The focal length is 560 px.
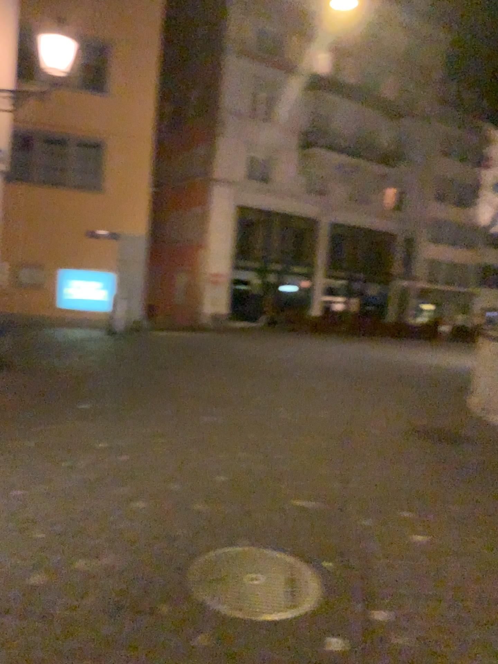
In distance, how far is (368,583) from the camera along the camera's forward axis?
3.06 metres

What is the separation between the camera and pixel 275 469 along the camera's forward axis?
4738 mm

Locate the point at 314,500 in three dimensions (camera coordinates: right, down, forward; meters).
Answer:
(0.49, 1.31, 4.18)

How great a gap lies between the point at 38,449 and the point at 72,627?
2.50 m

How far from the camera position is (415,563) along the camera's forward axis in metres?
3.32

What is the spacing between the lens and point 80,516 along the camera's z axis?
3.58 metres

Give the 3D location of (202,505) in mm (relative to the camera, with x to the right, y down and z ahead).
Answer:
(-319, 1266, 3926)

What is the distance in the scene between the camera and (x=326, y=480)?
4.60m

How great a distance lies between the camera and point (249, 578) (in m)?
3.03

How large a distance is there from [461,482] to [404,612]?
217cm

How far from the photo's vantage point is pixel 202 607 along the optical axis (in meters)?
2.74

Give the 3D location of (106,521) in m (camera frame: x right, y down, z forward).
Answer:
(-0.89, 1.24, 3.54)

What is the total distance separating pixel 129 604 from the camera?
2.70m

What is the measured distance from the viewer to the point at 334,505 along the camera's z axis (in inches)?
162
